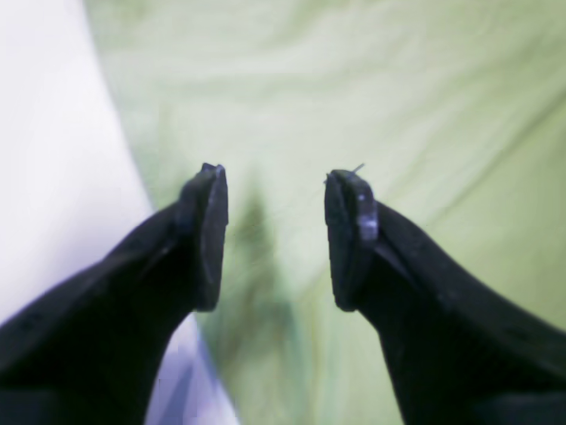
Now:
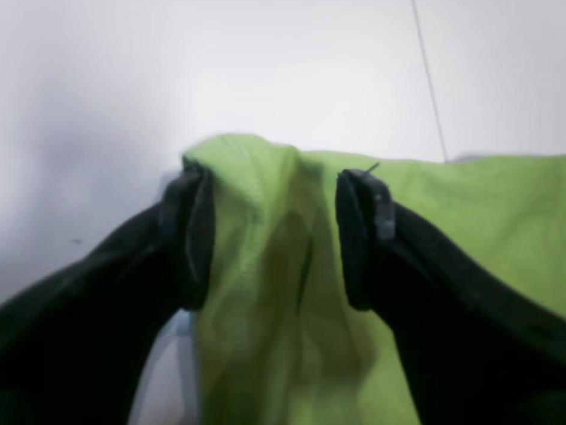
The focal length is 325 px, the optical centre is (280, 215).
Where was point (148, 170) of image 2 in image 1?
[121, 56]
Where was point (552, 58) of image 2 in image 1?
out of view
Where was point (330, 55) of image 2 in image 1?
out of view
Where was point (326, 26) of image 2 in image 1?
out of view
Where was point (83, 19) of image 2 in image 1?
out of view
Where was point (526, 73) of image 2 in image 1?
out of view
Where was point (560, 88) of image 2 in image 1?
out of view
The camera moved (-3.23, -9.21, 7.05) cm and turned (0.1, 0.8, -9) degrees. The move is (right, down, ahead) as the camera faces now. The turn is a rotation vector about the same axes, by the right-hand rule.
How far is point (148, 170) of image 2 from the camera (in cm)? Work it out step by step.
Match in image 1: (121, 56)
Lens distortion: small
With the camera's turn undone = (121, 56) rotated by (-0.1, -0.8, 9) degrees = (143, 32)
Disparity in y = 32 - 170 = -138 px
Pixels from centre = 32 - 215 = -183 px
Depth = (focal length * move down - pixels from centre * move ahead) / disparity = (325 * (-9.21) - (-183) * 7.05) / (-138) = (-2993.25 - (-1290.15)) / (-138) = -1703.1 / (-138) = 12.3 cm
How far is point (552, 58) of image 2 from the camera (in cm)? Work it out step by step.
Match in image 1: out of view, so can't triangulate
Depth by eye ~ 17.1 cm
